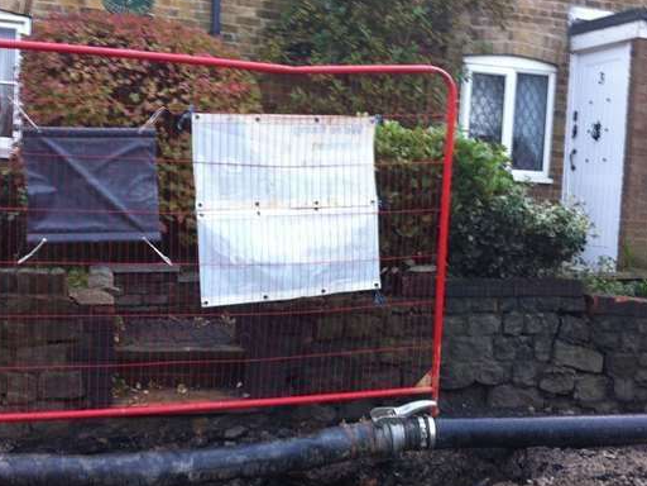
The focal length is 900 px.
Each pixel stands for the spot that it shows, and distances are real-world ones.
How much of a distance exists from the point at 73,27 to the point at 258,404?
3570 mm

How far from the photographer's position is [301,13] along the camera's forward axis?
8.82 metres

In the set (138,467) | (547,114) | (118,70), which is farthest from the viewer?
(547,114)

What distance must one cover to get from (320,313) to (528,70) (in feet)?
19.8

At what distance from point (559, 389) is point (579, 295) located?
0.66 m

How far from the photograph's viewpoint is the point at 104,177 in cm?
461

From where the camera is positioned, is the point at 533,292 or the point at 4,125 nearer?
the point at 4,125

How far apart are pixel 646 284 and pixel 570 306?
4.20 ft

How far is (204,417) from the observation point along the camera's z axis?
5.09 metres

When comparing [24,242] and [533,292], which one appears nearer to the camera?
[24,242]

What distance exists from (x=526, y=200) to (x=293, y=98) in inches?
81.1

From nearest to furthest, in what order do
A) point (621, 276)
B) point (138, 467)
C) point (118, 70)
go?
point (138, 467) → point (118, 70) → point (621, 276)

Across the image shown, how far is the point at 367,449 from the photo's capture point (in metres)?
4.58

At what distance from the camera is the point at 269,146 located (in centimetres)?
473

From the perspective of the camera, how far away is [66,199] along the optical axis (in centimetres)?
456

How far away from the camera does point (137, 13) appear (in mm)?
8876

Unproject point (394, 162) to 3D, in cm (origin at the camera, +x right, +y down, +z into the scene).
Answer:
(42, -48, 532)

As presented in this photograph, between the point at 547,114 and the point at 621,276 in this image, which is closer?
the point at 621,276

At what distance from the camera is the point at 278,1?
9.23m

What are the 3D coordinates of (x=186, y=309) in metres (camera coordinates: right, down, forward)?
(-0.74, 0.36, 4.83)

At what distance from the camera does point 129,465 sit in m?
4.24

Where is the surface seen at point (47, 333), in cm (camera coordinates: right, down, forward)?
(-148, 49, 484)

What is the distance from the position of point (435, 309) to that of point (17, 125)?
8.28 ft
